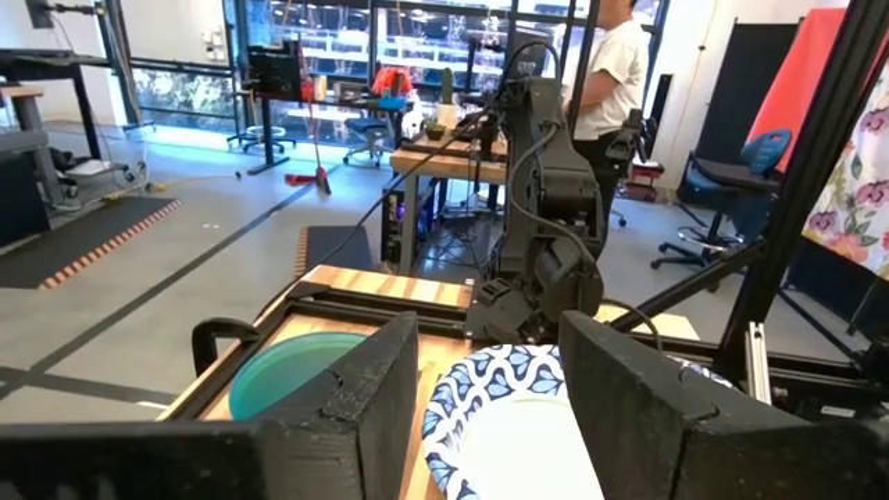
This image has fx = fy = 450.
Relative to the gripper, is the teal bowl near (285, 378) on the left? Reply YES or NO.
YES
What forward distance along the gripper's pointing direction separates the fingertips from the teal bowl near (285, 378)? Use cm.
Looks like 18.6 centimetres.
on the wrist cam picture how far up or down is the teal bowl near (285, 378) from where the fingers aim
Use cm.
Offset is 14.6 centimetres down.
